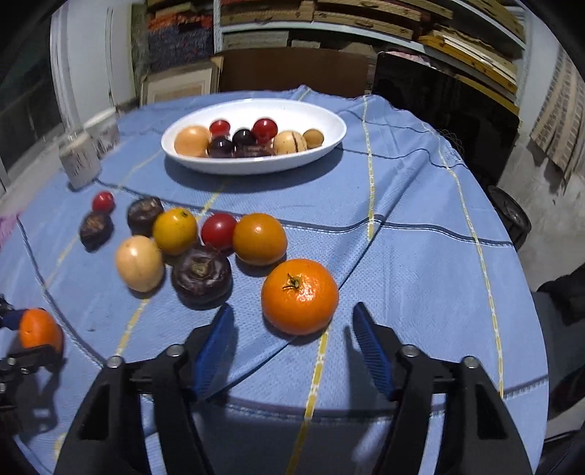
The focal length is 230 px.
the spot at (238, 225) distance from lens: 154 millimeters
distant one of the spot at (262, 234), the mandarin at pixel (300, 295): The spot at (262, 234)
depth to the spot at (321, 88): 1008 millimeters
